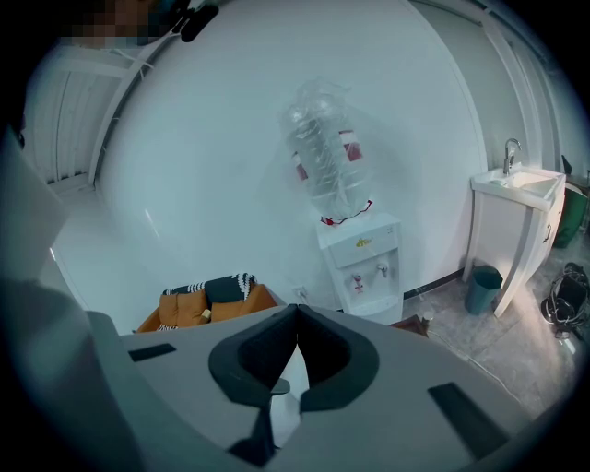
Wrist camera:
The estimated depth of pixel (343, 269) from the camera is 0.511 meters.
Pixel (198, 159) sits 0.689 meters from the camera.
The segment joining pixel (338, 241) and pixel (194, 254) has a length of 1.132 meters.
The camera sees pixel (271, 183) at a depth of 0.701 meters.
The depth gap between pixel (338, 241) and the farther pixel (194, 254) is 0.540 meters.
